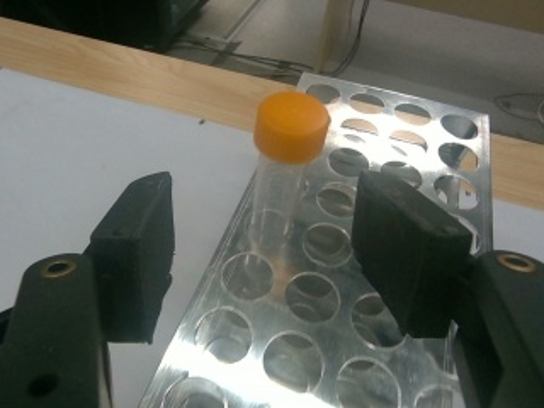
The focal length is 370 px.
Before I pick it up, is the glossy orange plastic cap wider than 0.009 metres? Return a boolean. true
